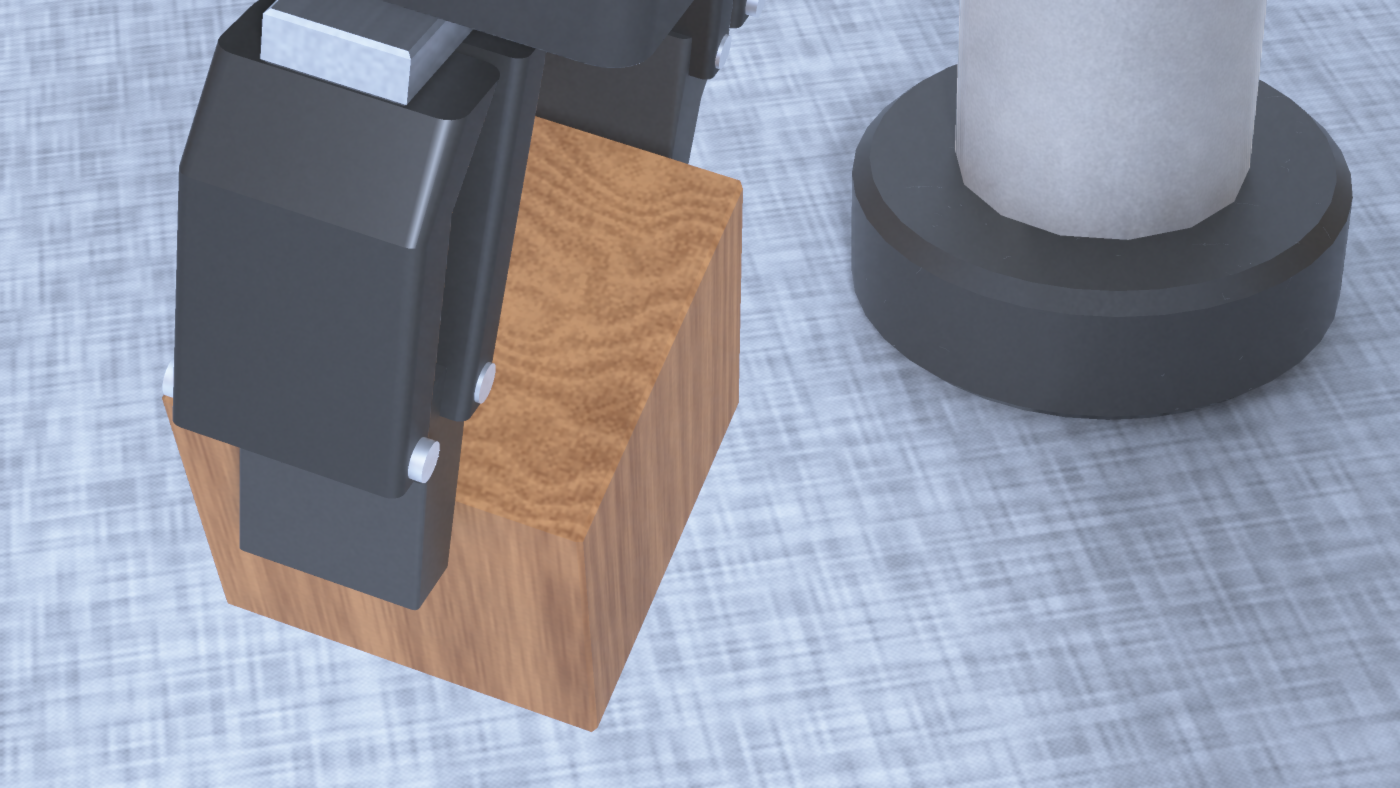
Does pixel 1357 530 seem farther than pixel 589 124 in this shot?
Yes

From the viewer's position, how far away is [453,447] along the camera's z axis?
0.32 meters

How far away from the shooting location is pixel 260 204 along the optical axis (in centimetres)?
27.8

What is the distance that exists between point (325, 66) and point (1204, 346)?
15.23 inches

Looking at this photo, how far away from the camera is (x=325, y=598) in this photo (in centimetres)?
36.3

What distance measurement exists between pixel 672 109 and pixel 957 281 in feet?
0.90

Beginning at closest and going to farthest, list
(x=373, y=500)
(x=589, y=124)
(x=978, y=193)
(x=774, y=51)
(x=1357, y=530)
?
(x=373, y=500) → (x=589, y=124) → (x=1357, y=530) → (x=978, y=193) → (x=774, y=51)

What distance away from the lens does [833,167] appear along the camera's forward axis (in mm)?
733

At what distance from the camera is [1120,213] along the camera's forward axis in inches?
25.11

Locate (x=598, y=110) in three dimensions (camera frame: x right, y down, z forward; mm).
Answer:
(-13, -36, 374)

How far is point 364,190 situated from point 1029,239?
0.38m

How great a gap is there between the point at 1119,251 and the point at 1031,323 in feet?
0.09

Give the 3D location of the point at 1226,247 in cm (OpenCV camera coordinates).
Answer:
(11.6, -3.2, 63.8)

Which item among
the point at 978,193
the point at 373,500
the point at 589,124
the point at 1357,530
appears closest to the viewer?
the point at 373,500

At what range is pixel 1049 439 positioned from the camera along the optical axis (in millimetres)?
642

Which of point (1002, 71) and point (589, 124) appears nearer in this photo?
point (589, 124)

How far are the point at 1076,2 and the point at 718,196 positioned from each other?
280 mm

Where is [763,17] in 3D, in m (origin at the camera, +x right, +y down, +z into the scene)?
(0.017, -0.103, 0.794)

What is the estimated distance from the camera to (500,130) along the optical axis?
28.9 cm

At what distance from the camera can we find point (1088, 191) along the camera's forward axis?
0.64m

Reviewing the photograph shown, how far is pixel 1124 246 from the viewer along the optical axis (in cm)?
64.0

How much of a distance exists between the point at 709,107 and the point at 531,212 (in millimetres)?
417
